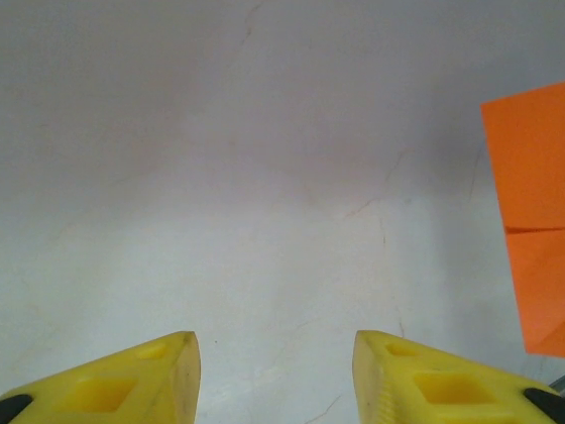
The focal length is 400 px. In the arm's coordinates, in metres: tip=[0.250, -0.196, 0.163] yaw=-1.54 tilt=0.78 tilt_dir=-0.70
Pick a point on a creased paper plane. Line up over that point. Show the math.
Creased paper plane: at (544, 233)
Spot straight below the gripper: (128, 293)
Error right in the image: about 0.267 m
Error up in the image: about 0.030 m
Image right, in the arm's axes = (cos(yaw), sin(yaw)) = (cos(-1.54), sin(-1.54)) = (0.031, -1.000)
Image up, in the arm's axes = (-sin(yaw), cos(yaw)) = (1.000, 0.031)
Move = error right * image right + error up * image up = 0.267 * (0.031, -1.000) + 0.030 * (1.000, 0.031) = (0.038, -0.266) m
Target = tip + move = (0.250, -0.196) + (0.038, -0.266) = (0.288, -0.462) m
Distance to move = sqrt(0.038^2 + (-0.266)^2) = 0.269 m
Lined up before moving (within 0.02 m)? 0.269 >= 0.02, so no
